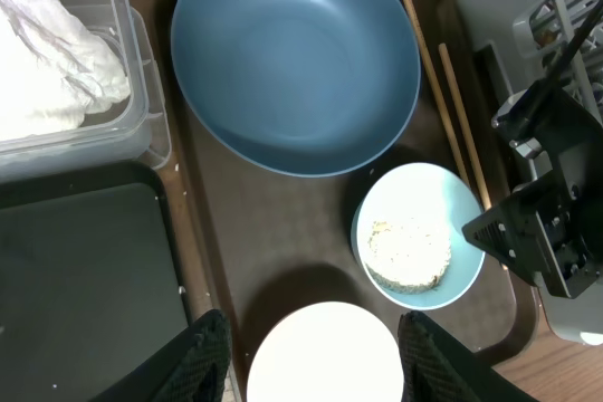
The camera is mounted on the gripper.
Where along the depth axis is the white tissue @ (38, 72), counting from the camera (cm)? Return JSON. -> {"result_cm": 23.9}
Is the light blue bowl @ (420, 189) on the gripper's right or left side? Return JSON. -> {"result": "right"}
The gripper should point straight at the white tissue @ (38, 72). How far must it move in each in-plane direction (cm)? Return JSON. Count right and down as positive. -> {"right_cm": -18.3, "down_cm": -4.5}
